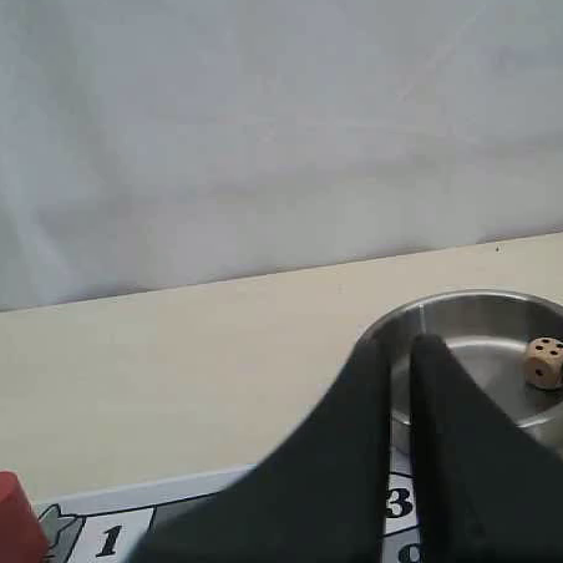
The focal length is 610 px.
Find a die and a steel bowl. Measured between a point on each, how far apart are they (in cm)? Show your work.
Die: at (546, 354), depth ≈ 45.9 cm
Steel bowl: at (488, 326), depth ≈ 52.6 cm
Offset across the image ≈ 3.2 cm
Depth offset = 52.6 - 45.9 = 6.7 cm
Total distance = sqrt(offset across the image^2 + depth offset^2) = sqrt(3.2^2 + 6.7^2) = 7.4 cm
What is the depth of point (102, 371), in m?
0.577
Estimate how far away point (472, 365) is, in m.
0.502
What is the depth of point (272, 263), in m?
0.732
